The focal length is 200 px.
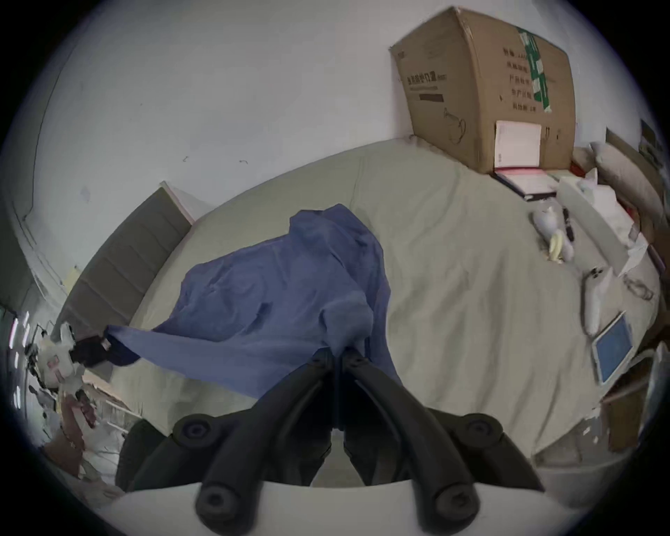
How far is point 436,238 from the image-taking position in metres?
0.33

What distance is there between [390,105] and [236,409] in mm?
1228

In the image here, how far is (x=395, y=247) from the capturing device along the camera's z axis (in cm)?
34.5

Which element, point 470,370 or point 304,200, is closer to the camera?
point 470,370

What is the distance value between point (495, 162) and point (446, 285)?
46.5cm

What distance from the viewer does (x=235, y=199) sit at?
3.317 ft

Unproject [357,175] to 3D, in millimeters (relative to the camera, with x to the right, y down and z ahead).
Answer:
(75, -313, 619)

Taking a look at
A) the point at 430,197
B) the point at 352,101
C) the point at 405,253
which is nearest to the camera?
the point at 405,253

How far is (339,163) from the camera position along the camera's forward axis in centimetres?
77.3

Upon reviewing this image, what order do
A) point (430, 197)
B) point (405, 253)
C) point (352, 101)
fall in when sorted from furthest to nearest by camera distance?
point (352, 101) > point (430, 197) > point (405, 253)

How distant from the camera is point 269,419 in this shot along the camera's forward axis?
51mm

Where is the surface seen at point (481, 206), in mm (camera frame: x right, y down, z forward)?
(319, -135, 341)

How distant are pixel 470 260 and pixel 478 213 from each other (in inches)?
5.48

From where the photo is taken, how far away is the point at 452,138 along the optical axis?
1.663 feet

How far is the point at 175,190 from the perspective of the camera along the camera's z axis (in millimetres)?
983

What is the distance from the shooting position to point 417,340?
22.9cm

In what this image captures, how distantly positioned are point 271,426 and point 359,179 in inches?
25.33

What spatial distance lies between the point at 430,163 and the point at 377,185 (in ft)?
0.72

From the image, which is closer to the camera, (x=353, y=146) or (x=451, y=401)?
(x=451, y=401)

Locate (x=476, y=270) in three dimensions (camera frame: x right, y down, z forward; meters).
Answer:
(0.221, 0.003, 0.259)

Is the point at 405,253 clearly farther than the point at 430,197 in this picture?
No

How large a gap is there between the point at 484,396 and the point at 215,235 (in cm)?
92.6

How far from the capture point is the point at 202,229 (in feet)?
2.92
